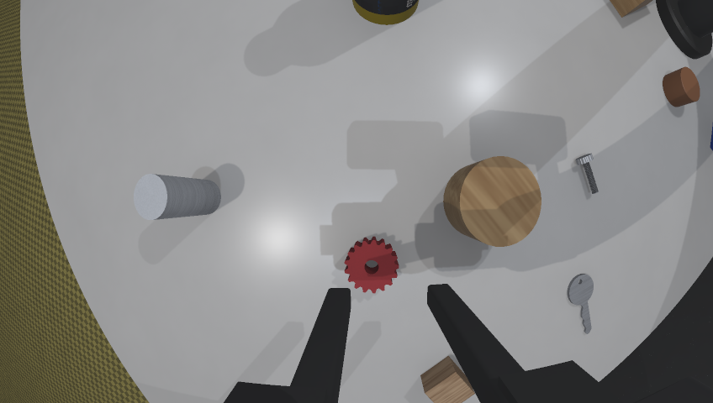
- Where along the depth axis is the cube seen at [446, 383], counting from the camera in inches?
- 7.7 inches
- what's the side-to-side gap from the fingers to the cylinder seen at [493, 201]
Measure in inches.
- Right 2.4 inches
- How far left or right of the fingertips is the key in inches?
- Right 6.4 inches
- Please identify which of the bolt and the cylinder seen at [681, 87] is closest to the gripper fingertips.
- The bolt
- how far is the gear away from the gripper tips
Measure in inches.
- 1.9 inches
